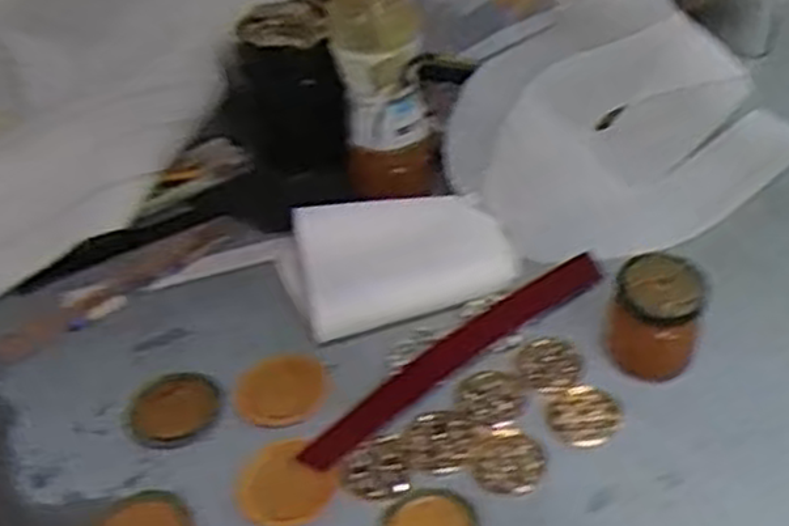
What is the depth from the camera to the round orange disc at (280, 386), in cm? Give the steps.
Edge pixels: (234, 390), (327, 390)
Physical span parallel to the image plane ≈ 6.3 cm
Span in pixels = 327 - 234 = 93 px
Focal length ≈ 930 px
Distance = focal length · physical span / span in pixels = 930 · 6.3 / 93 = 63.0 cm
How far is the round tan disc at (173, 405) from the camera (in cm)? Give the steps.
Edge pixels: (126, 409), (220, 409)
Physical span parallel to the image plane ≈ 6.1 cm
Span in pixels = 220 - 126 = 94 px
Distance = focal length · physical span / span in pixels = 930 · 6.1 / 94 = 60.4 cm
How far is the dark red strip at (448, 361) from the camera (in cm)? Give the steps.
Edge pixels: (300, 462), (592, 260)
Physical span parallel to the image plane ≈ 24.5 cm
Span in pixels = √((592 - 300)² + (462 - 260)²) = 355 px
Distance = focal length · physical span / span in pixels = 930 · 24.5 / 355 = 64.2 cm
